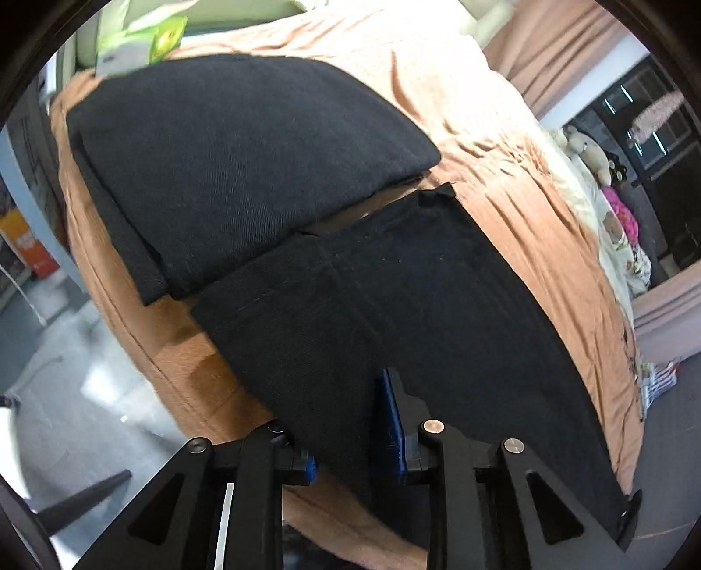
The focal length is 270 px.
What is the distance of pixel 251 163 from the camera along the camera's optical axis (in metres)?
0.115

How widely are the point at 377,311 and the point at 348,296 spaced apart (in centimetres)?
1.8

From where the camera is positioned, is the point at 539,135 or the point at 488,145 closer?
the point at 488,145

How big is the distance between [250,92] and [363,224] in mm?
134

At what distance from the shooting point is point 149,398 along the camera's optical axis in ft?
0.301

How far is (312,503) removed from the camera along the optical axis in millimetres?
106

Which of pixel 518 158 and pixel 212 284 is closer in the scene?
pixel 212 284

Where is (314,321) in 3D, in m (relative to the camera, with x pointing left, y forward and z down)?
(0.015, 0.109, 0.007)

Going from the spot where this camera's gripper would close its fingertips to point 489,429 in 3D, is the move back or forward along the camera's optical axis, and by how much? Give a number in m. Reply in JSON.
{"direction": "forward", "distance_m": 0.025}

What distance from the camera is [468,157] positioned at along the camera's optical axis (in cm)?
35.6

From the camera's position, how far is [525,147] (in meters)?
0.611

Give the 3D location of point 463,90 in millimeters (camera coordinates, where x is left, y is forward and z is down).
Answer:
(-241, 408, -461)

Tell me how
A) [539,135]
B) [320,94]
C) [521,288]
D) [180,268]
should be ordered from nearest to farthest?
[180,268]
[320,94]
[521,288]
[539,135]

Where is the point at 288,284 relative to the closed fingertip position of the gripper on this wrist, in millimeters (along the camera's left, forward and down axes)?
(26, -20, -43)

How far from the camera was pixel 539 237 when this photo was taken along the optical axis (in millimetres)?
363

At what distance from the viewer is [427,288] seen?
168 millimetres

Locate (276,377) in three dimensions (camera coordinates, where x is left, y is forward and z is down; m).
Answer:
(0.025, 0.086, 0.025)

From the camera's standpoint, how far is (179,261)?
8.4cm

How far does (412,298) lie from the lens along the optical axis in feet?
0.514

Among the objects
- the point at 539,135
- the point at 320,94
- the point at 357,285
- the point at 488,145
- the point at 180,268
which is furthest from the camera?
the point at 539,135

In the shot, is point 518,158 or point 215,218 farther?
point 518,158

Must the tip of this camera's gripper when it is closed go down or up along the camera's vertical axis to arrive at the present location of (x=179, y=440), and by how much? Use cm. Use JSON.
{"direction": "down", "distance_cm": 2.7}

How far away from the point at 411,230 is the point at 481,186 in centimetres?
24.4

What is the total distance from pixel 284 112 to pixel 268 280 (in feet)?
0.419

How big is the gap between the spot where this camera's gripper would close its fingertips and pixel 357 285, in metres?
0.045

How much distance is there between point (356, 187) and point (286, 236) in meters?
0.056

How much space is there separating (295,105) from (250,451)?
0.680ft
